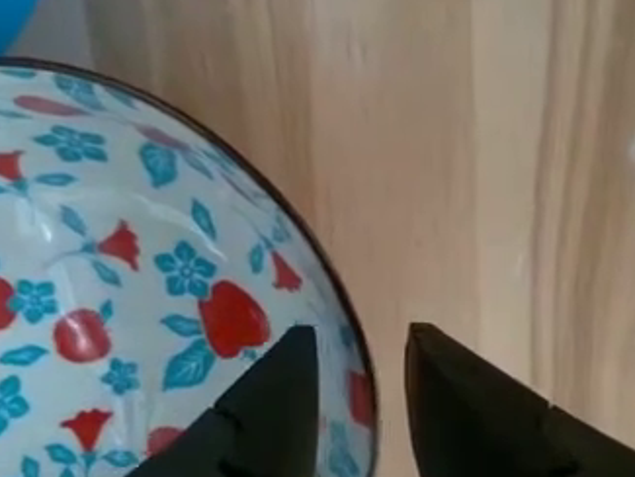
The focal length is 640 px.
Between the floral bowl located at x=42, y=298 and the point at x=2, y=225, the distance is 2.2 centimetres.
In the depth comparison of the point at x=467, y=407 and the point at x=26, y=180, the closer one is the point at x=467, y=407.
Between the point at x=467, y=407 and the point at x=323, y=202, the distance is 9.0 centimetres.
